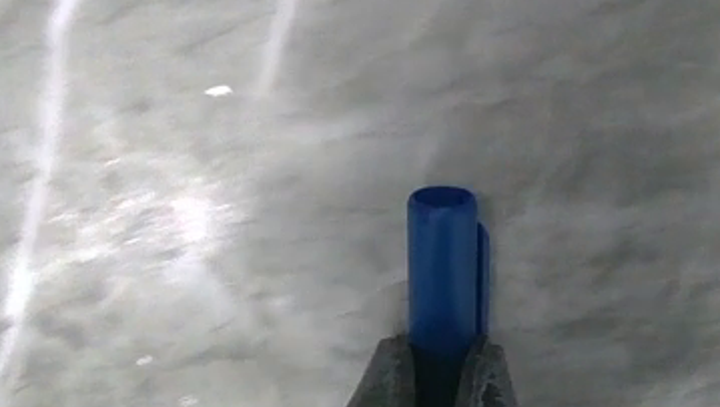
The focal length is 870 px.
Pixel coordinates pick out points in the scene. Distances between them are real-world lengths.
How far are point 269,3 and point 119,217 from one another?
4.3 centimetres

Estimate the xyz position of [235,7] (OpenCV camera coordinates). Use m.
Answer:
(-0.018, -0.029, 0.134)

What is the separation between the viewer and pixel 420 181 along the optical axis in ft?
0.464

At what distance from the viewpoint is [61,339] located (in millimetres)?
155

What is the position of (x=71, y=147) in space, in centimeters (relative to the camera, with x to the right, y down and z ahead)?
(-4.4, -0.8, 14.3)

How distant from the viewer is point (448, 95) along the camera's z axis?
136 millimetres

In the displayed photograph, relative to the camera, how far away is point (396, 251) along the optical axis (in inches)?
5.73

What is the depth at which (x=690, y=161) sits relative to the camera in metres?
0.137

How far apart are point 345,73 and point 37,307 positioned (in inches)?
2.60

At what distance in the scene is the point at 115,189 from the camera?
0.475 ft

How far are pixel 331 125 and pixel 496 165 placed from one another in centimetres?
2.7

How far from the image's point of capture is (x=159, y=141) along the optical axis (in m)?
0.142

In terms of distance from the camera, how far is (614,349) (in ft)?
0.492

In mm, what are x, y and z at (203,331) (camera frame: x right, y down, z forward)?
(-26, 22, 153)

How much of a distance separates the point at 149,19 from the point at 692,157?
87 mm

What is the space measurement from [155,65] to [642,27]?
74 mm

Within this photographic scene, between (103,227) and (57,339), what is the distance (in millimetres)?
23

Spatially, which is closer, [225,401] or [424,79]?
[424,79]

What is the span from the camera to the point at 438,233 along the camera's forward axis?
133 mm
